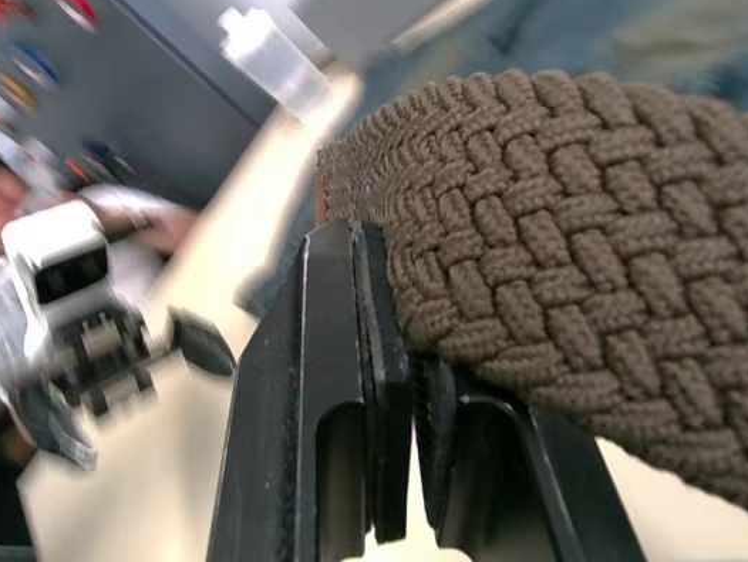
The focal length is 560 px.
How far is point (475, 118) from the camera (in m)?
0.07
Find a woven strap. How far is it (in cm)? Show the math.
Location: (597, 235)
Edges: (536, 404), (684, 97)
Size in pixels = √((684 − 536)² + (404 − 97)²) = 341 px
Actual size ≈ 3.5 cm
Distance from the camera = focal length × actual size ÷ size in pixels = 560 × 3.5 ÷ 341 = 5.7 cm
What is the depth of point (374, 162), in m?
0.09
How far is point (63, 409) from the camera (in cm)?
32.3
